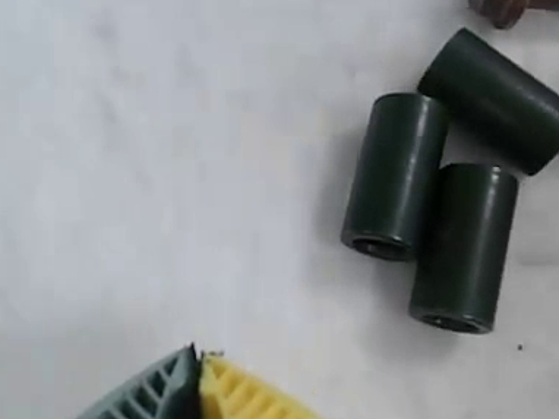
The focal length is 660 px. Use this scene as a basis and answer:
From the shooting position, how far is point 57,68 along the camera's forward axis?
188 millimetres

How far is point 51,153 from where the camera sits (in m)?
0.180

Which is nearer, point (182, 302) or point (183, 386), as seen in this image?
point (183, 386)

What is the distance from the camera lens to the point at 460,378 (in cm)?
15.7

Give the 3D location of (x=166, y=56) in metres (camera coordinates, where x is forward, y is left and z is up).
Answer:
(0.186, 0.032, 0.042)

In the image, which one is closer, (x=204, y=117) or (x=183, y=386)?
(x=183, y=386)

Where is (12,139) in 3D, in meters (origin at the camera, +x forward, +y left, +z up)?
(0.182, 0.074, 0.019)

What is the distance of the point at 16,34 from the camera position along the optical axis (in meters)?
0.194

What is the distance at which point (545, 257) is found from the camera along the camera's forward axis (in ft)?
0.552

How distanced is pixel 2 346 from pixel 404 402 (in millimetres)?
101

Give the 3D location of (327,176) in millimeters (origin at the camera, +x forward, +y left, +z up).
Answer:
(172, -12, 8)

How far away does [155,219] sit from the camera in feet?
0.561

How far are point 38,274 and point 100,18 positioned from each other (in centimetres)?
7.6

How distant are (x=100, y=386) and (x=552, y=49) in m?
0.146

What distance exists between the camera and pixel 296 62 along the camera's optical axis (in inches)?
7.21

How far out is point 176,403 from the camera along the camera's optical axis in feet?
0.364

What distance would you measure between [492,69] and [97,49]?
10.6 cm

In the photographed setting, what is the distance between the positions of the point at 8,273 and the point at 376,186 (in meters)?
0.097

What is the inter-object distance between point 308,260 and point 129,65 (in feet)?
0.246

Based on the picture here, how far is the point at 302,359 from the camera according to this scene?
0.519 ft
